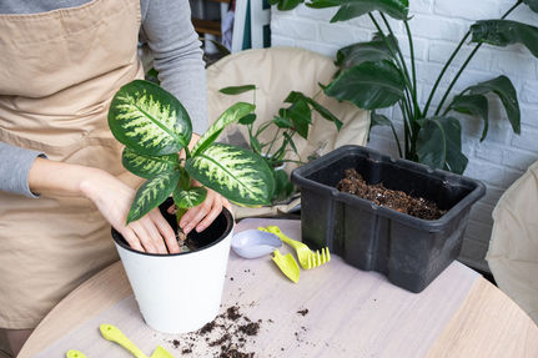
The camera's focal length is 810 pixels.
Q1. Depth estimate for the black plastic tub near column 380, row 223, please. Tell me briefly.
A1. About 5.1 ft from the camera.

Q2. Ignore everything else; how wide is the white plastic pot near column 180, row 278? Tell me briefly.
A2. About 0.7 ft across.

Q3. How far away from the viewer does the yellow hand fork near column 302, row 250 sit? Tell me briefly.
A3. Approximately 5.4 ft.

